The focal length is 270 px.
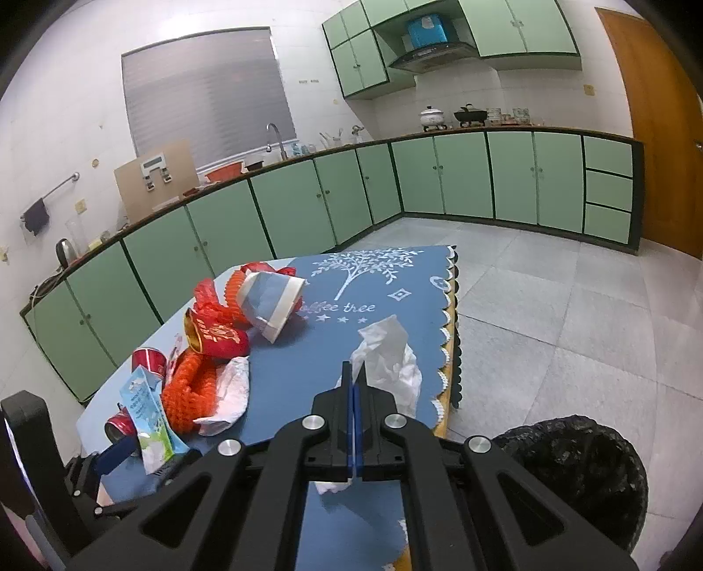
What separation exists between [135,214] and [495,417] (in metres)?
2.098

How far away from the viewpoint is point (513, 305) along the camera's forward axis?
1060 mm

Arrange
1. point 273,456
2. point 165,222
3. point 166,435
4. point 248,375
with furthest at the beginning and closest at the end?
1. point 165,222
2. point 248,375
3. point 166,435
4. point 273,456

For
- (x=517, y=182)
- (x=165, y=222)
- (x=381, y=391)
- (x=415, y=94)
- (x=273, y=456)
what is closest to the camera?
(x=273, y=456)

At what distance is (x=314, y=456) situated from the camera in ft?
0.227

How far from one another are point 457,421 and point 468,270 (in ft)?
3.097

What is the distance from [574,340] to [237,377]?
1.113 meters

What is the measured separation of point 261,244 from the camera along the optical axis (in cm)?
170.0

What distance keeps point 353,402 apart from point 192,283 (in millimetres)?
1682

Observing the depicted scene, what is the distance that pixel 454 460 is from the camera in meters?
0.067

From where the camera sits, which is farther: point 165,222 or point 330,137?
point 330,137

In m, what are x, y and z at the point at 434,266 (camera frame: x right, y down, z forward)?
(0.130, -0.053, 0.418)

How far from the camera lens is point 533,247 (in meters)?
1.457

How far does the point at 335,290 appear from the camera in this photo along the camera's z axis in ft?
1.407

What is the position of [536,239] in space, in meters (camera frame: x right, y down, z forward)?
(1.284, -0.423, 1.540)

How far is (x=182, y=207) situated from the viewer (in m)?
1.288

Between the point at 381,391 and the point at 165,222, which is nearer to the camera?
the point at 381,391

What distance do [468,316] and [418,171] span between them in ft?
5.325

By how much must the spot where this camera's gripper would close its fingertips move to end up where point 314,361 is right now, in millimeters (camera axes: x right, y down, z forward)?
(-45, 33, 171)

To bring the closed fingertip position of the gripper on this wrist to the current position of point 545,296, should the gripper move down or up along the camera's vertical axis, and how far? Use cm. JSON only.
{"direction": "up", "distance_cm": 5.5}

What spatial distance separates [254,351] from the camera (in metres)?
0.341

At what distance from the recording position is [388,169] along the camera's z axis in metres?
2.286

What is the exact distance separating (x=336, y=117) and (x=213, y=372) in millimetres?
2862

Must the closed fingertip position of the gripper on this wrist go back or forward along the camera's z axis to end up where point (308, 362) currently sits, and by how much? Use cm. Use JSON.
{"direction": "forward", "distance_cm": 17.1}

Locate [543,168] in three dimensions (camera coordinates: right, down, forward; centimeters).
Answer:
(130.3, -90.4, 134.5)

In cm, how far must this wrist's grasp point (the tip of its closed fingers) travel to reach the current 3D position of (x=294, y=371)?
18.1

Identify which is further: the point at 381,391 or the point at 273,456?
the point at 381,391
